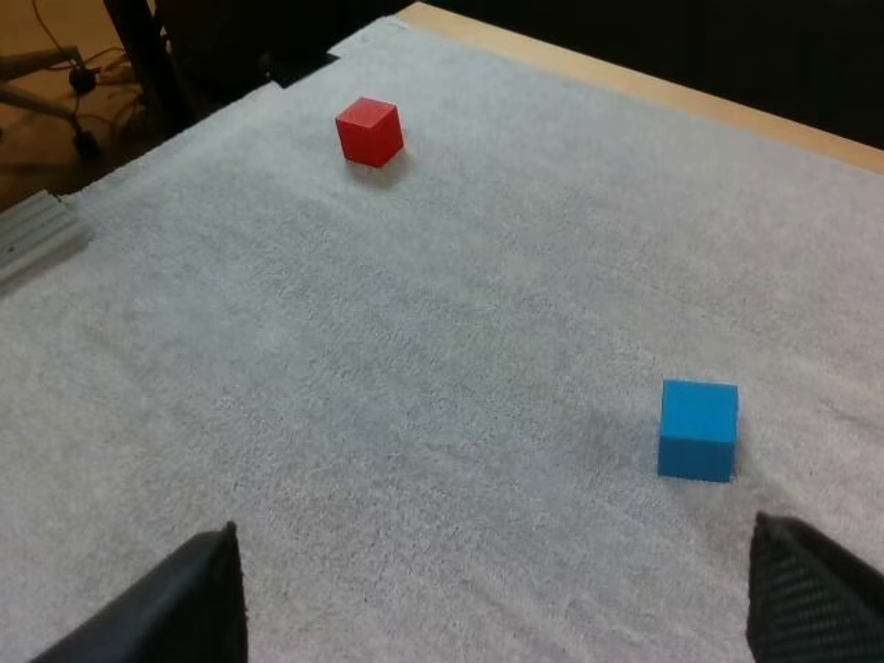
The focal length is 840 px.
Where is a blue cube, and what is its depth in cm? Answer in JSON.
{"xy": [700, 410], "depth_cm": 46.7}
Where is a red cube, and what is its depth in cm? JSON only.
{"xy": [369, 130], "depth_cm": 70.1}
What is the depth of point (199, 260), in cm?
66.9
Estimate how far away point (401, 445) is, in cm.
52.0
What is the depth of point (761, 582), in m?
0.108
